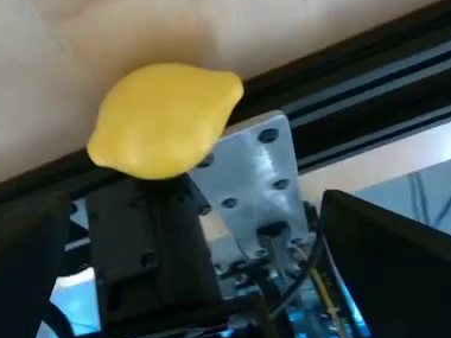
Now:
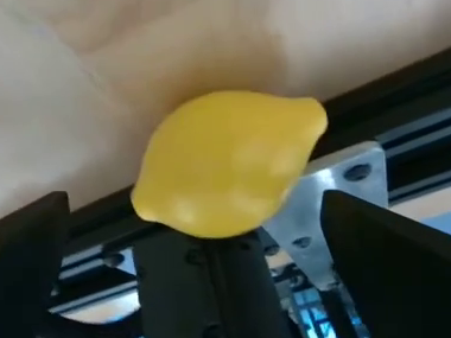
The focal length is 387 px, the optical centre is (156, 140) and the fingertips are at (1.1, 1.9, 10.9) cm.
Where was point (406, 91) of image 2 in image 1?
[307, 73]
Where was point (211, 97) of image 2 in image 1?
[156, 65]
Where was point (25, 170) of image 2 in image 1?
out of view
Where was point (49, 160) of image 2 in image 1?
[15, 122]
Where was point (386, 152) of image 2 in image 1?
[290, 120]
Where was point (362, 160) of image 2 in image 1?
[271, 125]
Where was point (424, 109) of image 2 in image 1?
[319, 87]
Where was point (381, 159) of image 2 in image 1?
[286, 125]
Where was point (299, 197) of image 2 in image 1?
[225, 159]
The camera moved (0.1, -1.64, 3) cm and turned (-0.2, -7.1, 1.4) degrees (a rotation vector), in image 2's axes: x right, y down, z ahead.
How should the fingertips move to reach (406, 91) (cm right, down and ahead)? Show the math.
Match in image 1: (307, 73)
Lens distortion: small
With the camera's turn undone = (307, 73) rotated by (0.2, 7.1, -1.4) degrees = (364, 63)
Shift in x = 364 − 406 = -42 px
Pixels from centre = 364 − 156 = 208 px
Depth = (focal length × move right − pixels from centre × move ahead) ÷ shift = (387 × 0.1 − 208 × 3) ÷ (-42) = (38.7 − 624) ÷ (-42) = -585.3 ÷ (-42) = 13.9 cm
Right of the camera = (x − centre x) × depth ÷ focal length = (406 − 156) × 13.9 ÷ 387 = 9.0 cm
Down from the camera = (y − centre y) × depth ÷ focal length = (91 − 140) × 13.9 ÷ 387 = -1.8 cm
From the fingertips = (right, down, depth) − fingertips = (9.0, -1.8, 13.9) − (1.1, 1.9, 10.9) = (7.9, -3.7, 3.0) cm
Between the fingers? no
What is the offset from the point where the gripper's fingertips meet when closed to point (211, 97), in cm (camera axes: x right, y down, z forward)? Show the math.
Match in image 1: (156, 65)
Lens distortion: small
With the camera's turn undone = (156, 65) rotated by (0.2, 7.1, -1.4) degrees = (202, 62)
Shift in y = 62 − 97 = -35 px
Pixels from centre = 62 − 140 = -78 px
Depth = (focal length × move down − pixels from centre × move ahead) ÷ shift = (387 × (-1.64) − (-78) × 3) ÷ (-35) = (-634.68 − (-234)) ÷ (-35) = -400.68 ÷ (-35) = 11.4 cm
Right of the camera = (x − centre x) × depth ÷ focal length = (211 − 156) × 11.4 ÷ 387 = 1.6 cm
Down from the camera = (y − centre y) × depth ÷ focal length = (97 − 140) × 11.4 ÷ 387 = -1.3 cm
From the fingertips = (right, down, depth) − fingertips = (1.6, -1.3, 11.4) − (1.1, 1.9, 10.9) = (0.5, -3.2, 0.5) cm
Between the fingers? no
